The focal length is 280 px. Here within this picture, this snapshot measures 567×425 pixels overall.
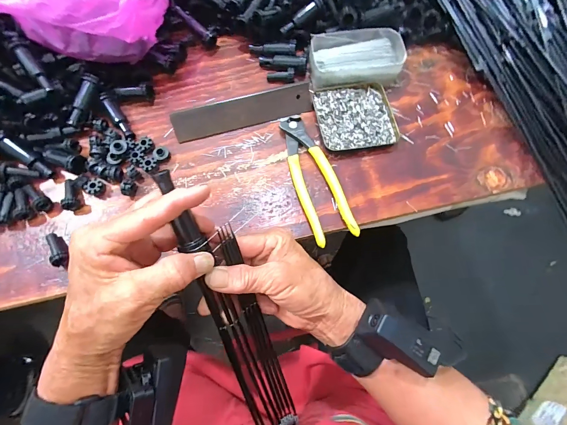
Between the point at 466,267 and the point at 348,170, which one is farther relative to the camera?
the point at 466,267

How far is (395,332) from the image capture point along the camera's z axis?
0.693 feet

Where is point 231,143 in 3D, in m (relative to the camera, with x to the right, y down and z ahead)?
(-0.065, -0.088, 0.357)

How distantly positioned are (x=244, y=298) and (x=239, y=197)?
0.406 feet

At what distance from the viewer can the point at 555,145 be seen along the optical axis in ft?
1.110

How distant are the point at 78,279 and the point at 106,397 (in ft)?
0.316

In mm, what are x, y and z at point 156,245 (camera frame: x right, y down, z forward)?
(-104, 27, 231)

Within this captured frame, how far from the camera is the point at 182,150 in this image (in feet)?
1.159

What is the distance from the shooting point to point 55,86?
328mm

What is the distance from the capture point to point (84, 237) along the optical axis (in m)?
0.182

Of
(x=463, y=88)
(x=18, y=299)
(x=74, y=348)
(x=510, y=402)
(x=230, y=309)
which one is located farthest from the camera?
(x=510, y=402)

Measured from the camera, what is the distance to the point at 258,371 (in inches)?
10.85

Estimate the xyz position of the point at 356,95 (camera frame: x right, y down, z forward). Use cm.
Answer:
(9.6, -15.5, 37.4)

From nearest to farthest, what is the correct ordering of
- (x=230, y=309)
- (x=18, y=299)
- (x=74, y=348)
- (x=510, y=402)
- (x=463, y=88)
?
1. (x=74, y=348)
2. (x=230, y=309)
3. (x=18, y=299)
4. (x=463, y=88)
5. (x=510, y=402)

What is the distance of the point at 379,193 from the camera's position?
33.7 cm

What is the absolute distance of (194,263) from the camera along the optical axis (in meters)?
0.211

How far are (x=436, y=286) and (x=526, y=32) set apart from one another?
3.009 ft

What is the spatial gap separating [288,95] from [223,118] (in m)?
0.089

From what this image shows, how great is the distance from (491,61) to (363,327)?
380 mm

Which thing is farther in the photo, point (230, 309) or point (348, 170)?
point (348, 170)

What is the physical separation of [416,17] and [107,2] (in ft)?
1.293

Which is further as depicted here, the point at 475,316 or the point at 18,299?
the point at 475,316

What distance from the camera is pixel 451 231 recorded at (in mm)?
1050
